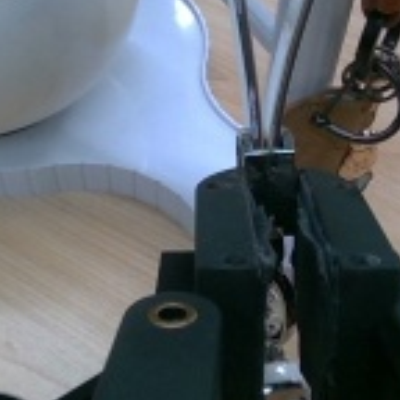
The z-distance from the camera to the spot at pixel (220, 220) is 91 millimeters.
Between the spot at pixel (193, 195) and the spot at pixel (98, 359), the distance is 68 millimeters.
Looking through the camera, the spot at pixel (137, 96) is about 261 millimeters away.
Of the spot at pixel (245, 276) and the spot at pixel (98, 359), nearest the camera position is the spot at pixel (245, 276).
Of the spot at pixel (367, 29) and the spot at pixel (193, 195), the one nearer the lens is the spot at pixel (367, 29).
The spot at pixel (357, 62) lies at roughly 156 millimeters from the camera.
A string stretched from the spot at pixel (357, 62) to the spot at pixel (220, 220) would measure 85 millimeters.
